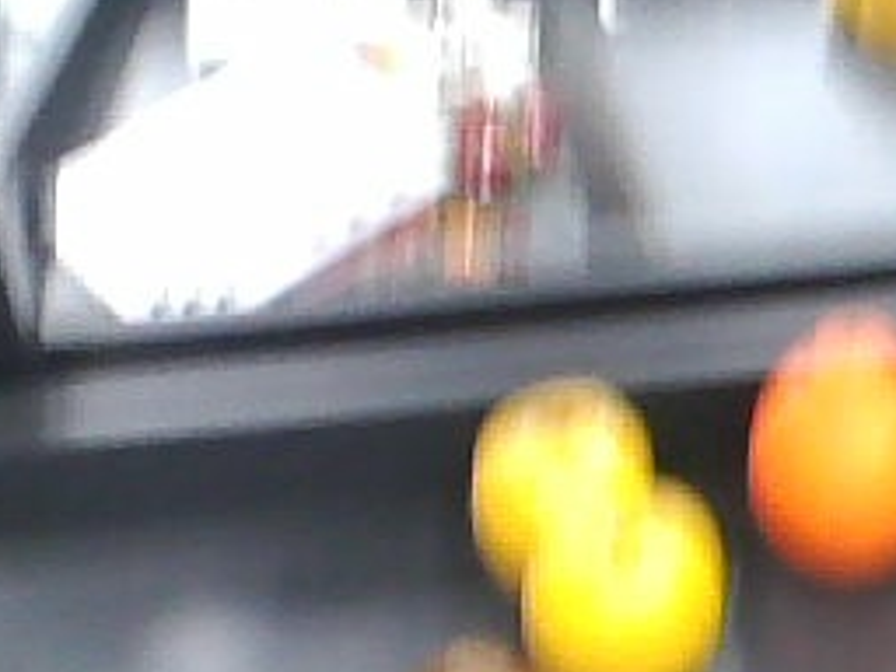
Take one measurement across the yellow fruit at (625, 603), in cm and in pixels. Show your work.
Actual size ≈ 7.9 cm
Edge pixels: (523, 603), (726, 603)
Apparent size = 726 - 523 = 203 px
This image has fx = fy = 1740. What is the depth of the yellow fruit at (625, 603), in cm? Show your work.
Distance = focal length · actual size / apparent size = 1740 · 7.9 / 203 = 67.7 cm
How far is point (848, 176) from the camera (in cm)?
110.7
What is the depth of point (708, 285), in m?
0.892
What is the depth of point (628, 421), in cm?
81.1
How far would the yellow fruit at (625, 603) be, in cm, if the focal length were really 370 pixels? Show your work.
Distance = focal length · actual size / apparent size = 370 · 7.9 / 203 = 14.4 cm
